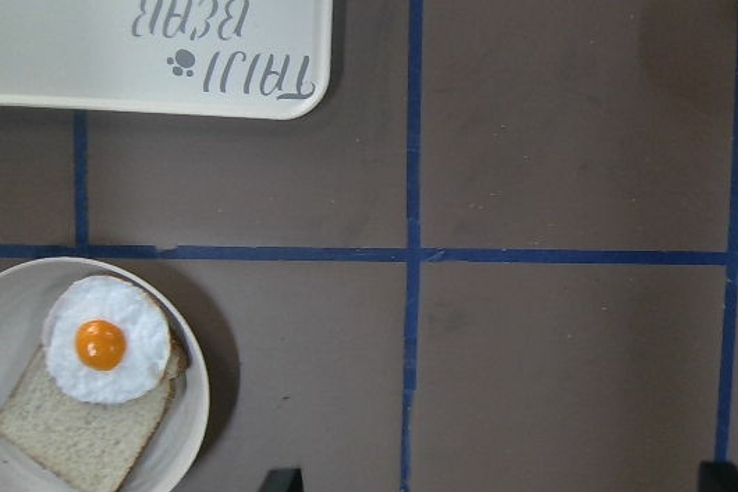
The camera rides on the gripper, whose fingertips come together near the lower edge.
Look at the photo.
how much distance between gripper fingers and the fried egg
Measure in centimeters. 38.3
